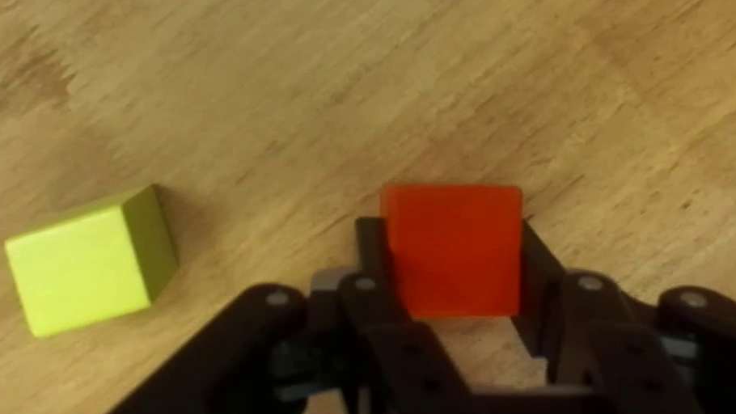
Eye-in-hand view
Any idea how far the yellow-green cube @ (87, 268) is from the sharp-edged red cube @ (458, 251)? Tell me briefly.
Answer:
About 97 millimeters, straight-line.
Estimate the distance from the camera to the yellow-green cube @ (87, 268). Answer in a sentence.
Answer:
I'd say 153 millimeters.
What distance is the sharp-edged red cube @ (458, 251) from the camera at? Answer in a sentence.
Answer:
The camera is 152 millimeters from the sharp-edged red cube @ (458, 251).
